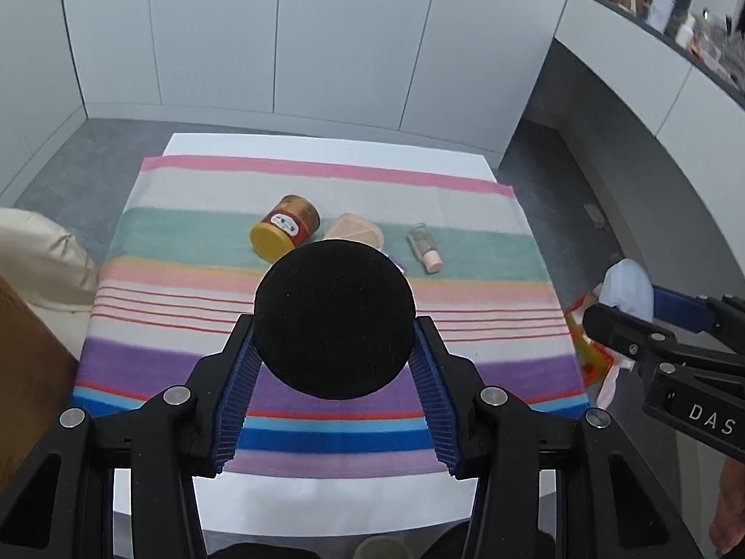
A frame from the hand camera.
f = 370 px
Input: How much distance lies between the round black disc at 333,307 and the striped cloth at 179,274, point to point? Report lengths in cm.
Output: 33.1
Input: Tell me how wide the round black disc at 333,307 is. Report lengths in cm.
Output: 4.8
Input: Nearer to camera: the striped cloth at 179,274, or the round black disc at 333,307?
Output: round black disc
